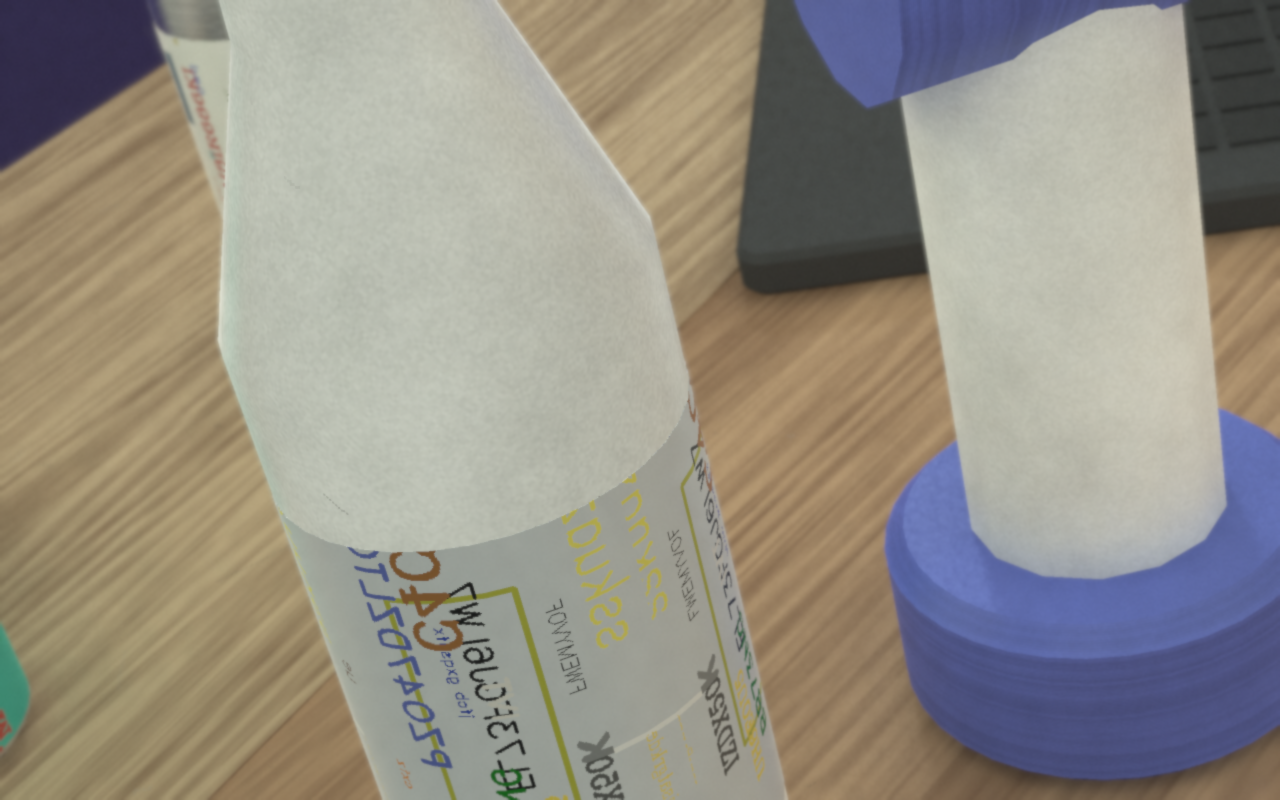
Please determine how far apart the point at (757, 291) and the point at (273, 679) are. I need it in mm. Somewhere around 163 millimetres.
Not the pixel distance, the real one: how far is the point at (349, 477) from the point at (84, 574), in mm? It's about 249 millimetres.
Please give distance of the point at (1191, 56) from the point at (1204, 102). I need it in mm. Just about 28 millimetres.
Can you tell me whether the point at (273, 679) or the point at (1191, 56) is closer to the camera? It looks like the point at (273, 679) is nearer.
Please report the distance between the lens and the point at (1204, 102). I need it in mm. Looks like 565 millimetres.
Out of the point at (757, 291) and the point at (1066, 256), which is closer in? The point at (1066, 256), by the look of it.
